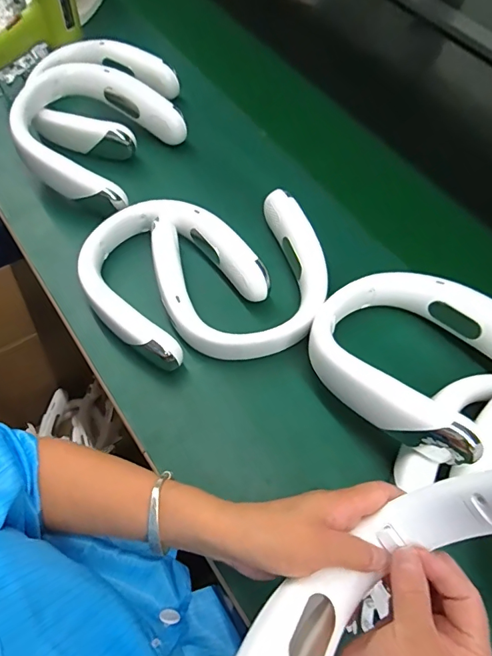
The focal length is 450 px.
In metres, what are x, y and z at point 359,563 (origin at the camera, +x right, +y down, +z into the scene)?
(0.075, 0.158, 0.293)

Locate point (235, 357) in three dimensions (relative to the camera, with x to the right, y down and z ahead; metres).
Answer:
(-0.015, 0.035, 0.515)

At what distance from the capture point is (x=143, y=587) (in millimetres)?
411

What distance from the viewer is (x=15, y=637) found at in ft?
0.684

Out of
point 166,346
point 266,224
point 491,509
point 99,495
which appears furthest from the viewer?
point 266,224

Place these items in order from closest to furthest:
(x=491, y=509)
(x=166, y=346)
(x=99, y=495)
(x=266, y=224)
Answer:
(x=491, y=509) → (x=99, y=495) → (x=166, y=346) → (x=266, y=224)

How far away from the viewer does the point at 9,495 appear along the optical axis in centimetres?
28.7

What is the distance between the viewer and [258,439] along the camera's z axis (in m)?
0.504

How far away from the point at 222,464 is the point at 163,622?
0.167 meters

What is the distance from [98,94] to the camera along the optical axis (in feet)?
2.170

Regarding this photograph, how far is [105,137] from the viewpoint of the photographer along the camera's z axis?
25.08 inches

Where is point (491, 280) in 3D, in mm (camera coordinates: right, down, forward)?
(408, -74, 820)

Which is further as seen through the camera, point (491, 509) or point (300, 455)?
point (300, 455)

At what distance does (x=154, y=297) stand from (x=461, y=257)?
584 mm

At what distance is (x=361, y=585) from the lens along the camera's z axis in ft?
1.013

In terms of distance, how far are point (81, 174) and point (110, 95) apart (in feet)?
0.556

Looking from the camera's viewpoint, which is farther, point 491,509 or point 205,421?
point 205,421

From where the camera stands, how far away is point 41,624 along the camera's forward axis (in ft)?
0.745

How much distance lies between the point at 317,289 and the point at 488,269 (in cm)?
44.7

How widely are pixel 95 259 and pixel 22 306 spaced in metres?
0.452

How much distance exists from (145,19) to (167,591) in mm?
982

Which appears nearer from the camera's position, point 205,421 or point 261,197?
point 205,421

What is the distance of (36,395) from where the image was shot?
43.93 inches
